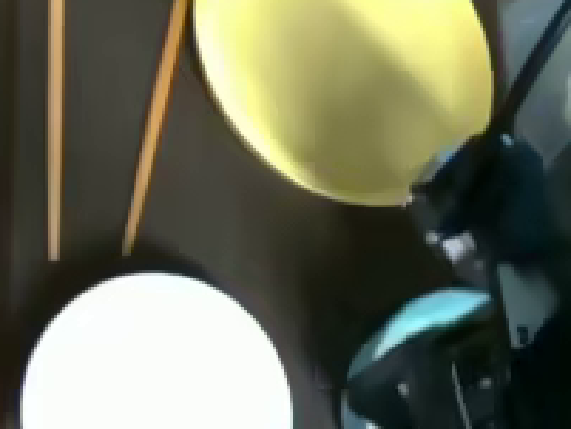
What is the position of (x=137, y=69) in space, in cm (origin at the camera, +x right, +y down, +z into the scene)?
(-7.6, -7.3, 47.7)

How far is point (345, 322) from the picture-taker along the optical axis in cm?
48.7

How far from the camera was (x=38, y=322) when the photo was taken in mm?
416

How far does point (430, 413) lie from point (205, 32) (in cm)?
24.2

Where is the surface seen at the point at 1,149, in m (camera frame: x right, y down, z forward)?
(-0.134, -0.030, 0.433)

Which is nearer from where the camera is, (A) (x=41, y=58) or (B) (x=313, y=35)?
(A) (x=41, y=58)

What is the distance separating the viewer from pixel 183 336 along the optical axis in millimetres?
419

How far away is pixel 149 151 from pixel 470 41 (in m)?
0.21

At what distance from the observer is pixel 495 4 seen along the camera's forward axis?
1.936 ft

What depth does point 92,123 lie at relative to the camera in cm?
45.7

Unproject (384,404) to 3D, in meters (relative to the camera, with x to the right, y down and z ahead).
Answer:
(0.042, 0.081, 0.390)

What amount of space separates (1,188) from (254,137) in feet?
0.44

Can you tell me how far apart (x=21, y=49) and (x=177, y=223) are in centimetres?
11.3

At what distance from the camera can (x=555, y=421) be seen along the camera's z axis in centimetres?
31.9

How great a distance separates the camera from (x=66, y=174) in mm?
443

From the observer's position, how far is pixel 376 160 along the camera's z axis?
1.711 feet

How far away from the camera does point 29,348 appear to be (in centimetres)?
41.0

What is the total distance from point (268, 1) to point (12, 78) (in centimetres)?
15.2

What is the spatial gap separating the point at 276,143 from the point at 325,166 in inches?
1.18
